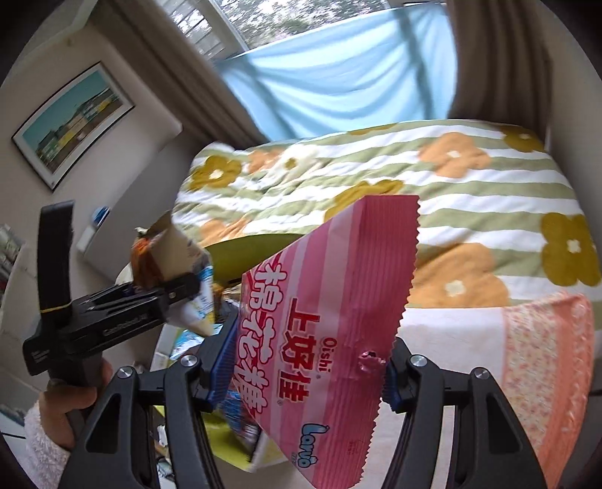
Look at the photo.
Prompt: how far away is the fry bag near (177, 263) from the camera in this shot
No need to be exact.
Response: Approximately 7 inches.

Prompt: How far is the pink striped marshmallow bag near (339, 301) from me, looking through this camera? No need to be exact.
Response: Approximately 3 inches.

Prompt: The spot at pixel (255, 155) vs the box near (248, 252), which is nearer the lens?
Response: The box near (248, 252).

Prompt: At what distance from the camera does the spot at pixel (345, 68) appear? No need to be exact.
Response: Approximately 36 inches.

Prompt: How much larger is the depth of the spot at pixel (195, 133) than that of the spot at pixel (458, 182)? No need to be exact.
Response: Approximately 27 inches.

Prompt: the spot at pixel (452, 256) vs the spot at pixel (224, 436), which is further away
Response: The spot at pixel (452, 256).

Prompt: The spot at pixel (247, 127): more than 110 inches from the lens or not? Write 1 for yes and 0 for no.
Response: 0

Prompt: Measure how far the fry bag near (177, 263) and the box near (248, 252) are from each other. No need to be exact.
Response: Approximately 8 inches.

